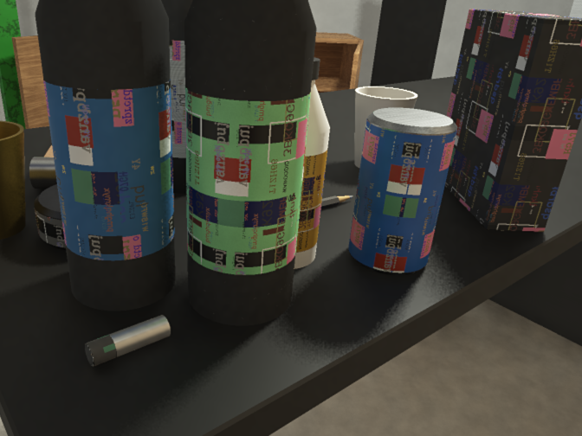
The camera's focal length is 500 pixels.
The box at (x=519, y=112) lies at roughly 45 centimeters from the camera.
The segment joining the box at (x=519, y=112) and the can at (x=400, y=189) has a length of 16 centimeters.
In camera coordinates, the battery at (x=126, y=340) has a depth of 29 centimeters.
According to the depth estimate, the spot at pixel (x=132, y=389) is 27 centimeters from the camera.
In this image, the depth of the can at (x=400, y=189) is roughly 37 centimeters.
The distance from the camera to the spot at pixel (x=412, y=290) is 39 centimeters.
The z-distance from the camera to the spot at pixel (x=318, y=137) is 36 centimeters.
